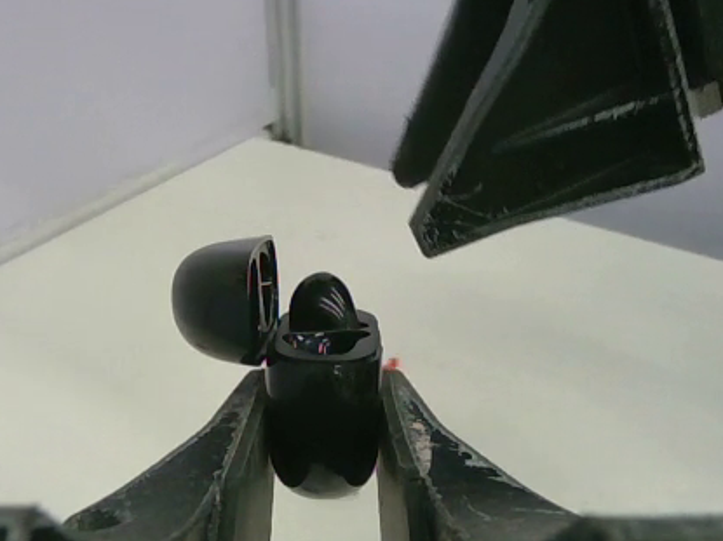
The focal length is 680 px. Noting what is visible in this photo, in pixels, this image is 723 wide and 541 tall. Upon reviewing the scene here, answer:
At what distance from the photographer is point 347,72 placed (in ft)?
3.017

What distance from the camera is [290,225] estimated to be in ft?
2.457

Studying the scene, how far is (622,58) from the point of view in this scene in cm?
17.7

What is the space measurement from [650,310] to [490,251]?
164mm

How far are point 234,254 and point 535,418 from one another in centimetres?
42.8

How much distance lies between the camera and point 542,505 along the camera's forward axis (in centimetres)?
8.0

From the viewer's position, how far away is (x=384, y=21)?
0.857 metres

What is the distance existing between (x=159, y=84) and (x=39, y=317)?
331mm

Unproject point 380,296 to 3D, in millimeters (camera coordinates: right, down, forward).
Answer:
(17, 25, 643)

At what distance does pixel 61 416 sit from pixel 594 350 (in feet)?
1.409

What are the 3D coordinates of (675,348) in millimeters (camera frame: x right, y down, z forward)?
(264, 66, 577)

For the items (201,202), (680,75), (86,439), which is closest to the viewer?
(680,75)

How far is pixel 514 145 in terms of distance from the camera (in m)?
0.187

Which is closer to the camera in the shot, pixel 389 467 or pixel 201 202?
pixel 389 467

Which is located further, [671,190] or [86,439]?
[671,190]

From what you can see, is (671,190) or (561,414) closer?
(561,414)

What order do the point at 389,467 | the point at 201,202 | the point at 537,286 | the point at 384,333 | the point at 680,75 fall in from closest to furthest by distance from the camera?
the point at 389,467 → the point at 680,75 → the point at 384,333 → the point at 537,286 → the point at 201,202

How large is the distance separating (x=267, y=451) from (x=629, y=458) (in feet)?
1.376

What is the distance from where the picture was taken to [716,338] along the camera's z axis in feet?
1.935

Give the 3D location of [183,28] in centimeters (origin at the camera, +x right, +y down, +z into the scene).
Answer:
(-21.0, -28.6, 80.4)

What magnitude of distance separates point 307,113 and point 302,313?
89.4 centimetres

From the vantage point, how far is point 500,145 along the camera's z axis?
0.187 meters

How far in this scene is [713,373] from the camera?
552mm
